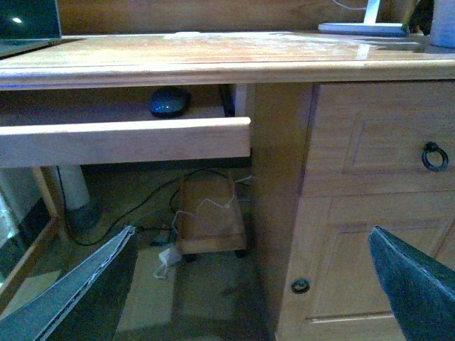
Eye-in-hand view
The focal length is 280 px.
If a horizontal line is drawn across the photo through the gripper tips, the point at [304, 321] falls below it.
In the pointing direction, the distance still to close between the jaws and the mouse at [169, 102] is 0.293 m.
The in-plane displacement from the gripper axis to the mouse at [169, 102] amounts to 0.086 m to the left and 0.035 m down.
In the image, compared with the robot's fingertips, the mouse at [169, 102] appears higher.
